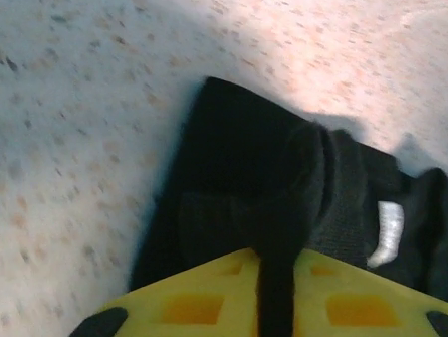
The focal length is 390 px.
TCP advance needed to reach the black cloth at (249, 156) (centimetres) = 5.6
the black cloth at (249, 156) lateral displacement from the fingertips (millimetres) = left by 10
